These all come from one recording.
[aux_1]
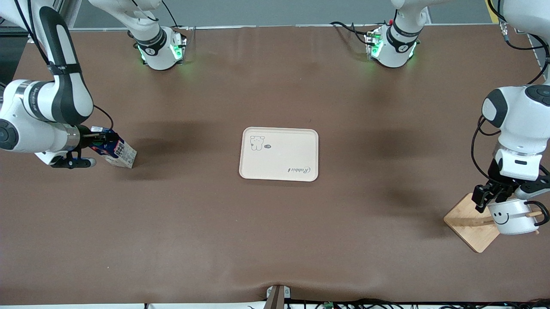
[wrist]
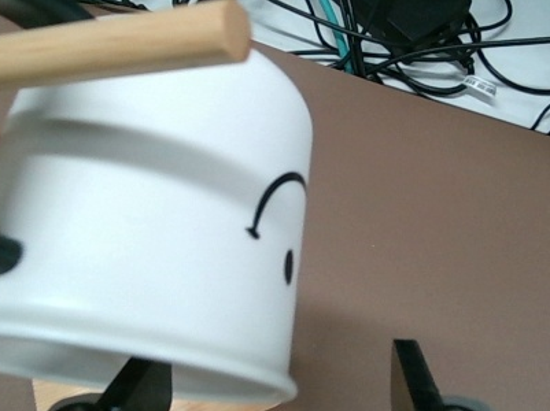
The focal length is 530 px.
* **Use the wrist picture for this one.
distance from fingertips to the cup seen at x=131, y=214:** 8.2 centimetres
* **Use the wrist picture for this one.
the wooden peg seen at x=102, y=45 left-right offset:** left 2.2 centimetres
